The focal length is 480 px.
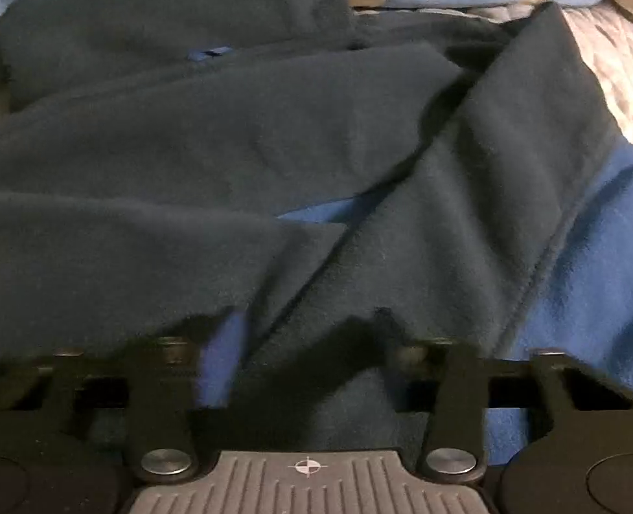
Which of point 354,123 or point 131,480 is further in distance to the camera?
point 354,123

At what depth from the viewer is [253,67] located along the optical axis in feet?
0.744

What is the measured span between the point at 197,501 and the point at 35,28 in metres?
0.247

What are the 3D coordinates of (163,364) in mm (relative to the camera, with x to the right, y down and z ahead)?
(-30, 22, 89)

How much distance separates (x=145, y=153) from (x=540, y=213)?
0.173 meters

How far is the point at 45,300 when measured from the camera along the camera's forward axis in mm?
135

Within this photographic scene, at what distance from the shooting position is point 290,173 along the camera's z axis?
0.214 meters

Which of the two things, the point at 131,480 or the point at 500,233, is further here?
the point at 500,233

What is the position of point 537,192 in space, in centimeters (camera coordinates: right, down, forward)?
(9.9, -2.7, 19.7)

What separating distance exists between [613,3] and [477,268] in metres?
0.551

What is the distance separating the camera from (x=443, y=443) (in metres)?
0.067

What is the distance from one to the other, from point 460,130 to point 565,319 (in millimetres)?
102

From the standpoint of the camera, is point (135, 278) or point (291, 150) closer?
point (135, 278)

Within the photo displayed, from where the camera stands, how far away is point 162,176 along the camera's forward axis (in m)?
0.193

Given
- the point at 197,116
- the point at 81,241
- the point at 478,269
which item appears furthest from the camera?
the point at 197,116

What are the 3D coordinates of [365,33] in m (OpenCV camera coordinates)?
(0.031, -0.141, 0.279)

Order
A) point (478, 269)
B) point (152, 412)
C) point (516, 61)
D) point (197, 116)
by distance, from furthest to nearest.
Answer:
point (516, 61) → point (197, 116) → point (478, 269) → point (152, 412)

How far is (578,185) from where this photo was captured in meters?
0.210

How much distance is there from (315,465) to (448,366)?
1.51 inches

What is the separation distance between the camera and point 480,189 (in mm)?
199

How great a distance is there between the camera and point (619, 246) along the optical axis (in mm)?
194

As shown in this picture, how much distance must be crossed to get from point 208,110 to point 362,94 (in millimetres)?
86

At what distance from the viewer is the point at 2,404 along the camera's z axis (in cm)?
7.1
